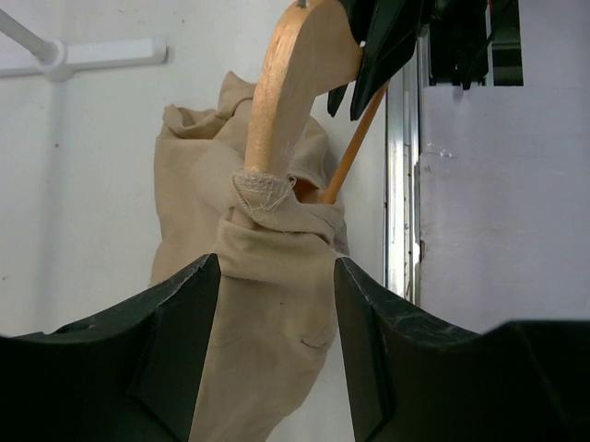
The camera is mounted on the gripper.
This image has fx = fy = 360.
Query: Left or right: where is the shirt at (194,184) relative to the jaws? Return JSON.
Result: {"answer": "left"}
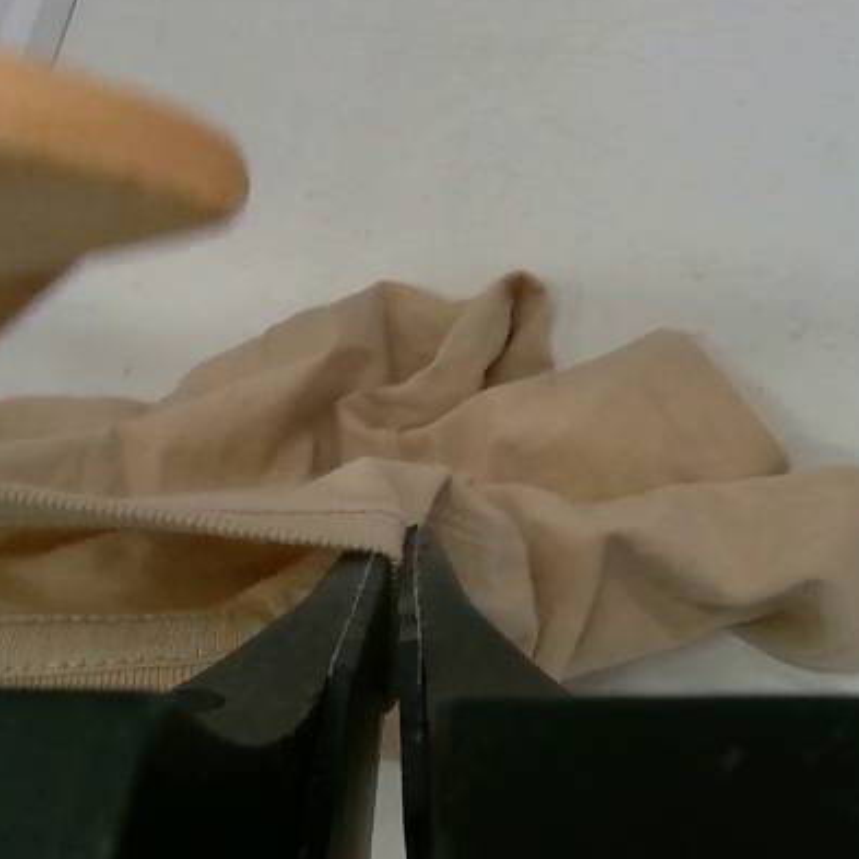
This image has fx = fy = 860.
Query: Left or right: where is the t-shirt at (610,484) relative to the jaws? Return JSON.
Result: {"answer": "right"}
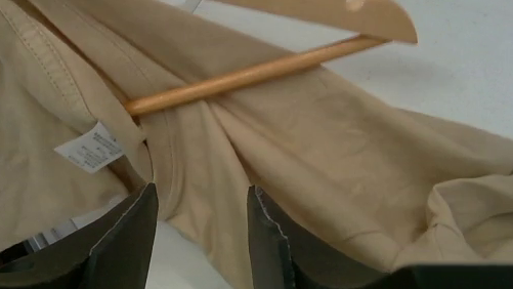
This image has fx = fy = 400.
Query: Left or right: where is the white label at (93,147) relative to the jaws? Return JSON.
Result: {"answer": "left"}
